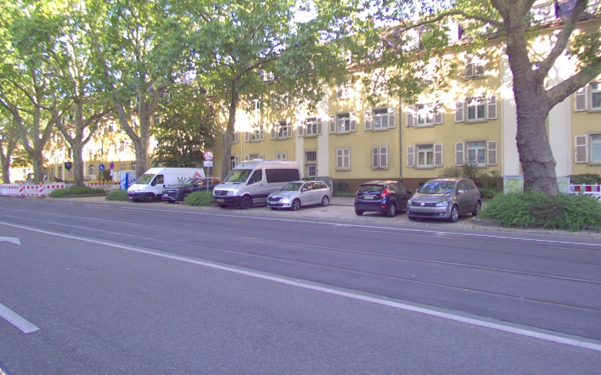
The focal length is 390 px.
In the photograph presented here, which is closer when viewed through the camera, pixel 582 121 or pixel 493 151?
pixel 582 121

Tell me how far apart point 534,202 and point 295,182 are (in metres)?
11.2

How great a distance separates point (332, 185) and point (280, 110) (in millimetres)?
11408

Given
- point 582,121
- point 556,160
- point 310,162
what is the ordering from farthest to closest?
1. point 310,162
2. point 582,121
3. point 556,160

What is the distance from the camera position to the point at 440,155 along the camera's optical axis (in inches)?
1069

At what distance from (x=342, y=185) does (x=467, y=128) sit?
9645 millimetres

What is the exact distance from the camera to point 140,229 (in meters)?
11.3

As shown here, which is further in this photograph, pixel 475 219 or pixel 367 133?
pixel 367 133

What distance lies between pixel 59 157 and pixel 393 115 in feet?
198

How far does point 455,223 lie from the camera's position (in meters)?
13.9

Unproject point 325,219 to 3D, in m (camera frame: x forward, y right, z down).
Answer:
(15.57, 1.02, 1.25)

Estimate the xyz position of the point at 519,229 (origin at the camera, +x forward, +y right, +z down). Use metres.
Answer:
(12.35, 6.90, 1.27)

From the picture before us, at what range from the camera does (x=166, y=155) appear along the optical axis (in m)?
38.8

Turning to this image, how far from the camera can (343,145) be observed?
32.0 m

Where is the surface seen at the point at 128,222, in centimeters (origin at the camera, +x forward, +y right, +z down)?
(1327, -589, 116)

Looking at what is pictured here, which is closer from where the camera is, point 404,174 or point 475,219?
point 475,219

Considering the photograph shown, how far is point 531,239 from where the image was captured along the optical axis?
30.3ft

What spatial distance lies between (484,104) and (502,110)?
1276 mm

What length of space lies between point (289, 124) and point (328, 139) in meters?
4.52

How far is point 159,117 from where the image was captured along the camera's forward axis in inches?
1927

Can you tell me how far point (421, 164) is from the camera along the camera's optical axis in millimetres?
28569

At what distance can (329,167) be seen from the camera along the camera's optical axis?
3290cm

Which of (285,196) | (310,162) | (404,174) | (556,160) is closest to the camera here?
(556,160)
